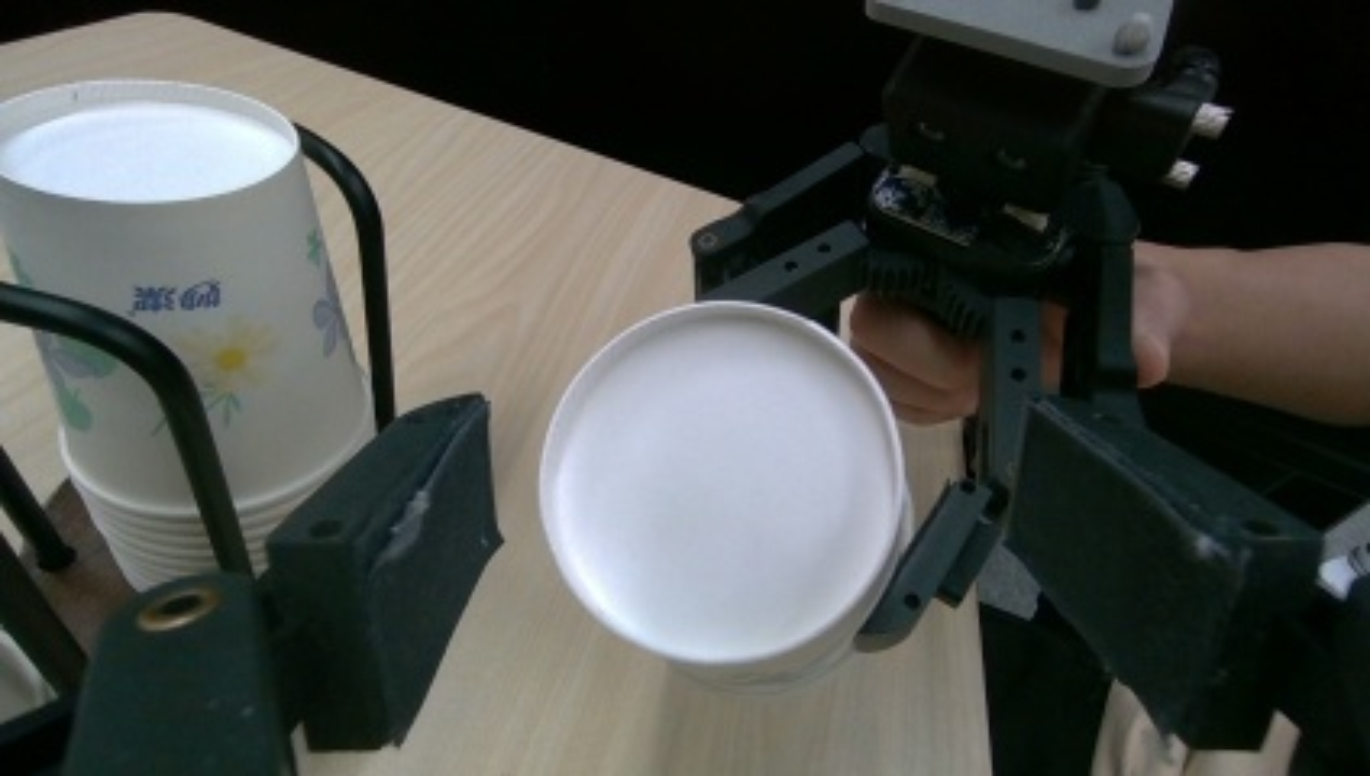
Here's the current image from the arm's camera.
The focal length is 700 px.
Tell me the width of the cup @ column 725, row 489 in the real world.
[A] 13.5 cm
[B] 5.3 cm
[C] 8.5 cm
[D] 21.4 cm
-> [B] 5.3 cm
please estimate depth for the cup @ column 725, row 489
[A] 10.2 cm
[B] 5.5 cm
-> [A] 10.2 cm
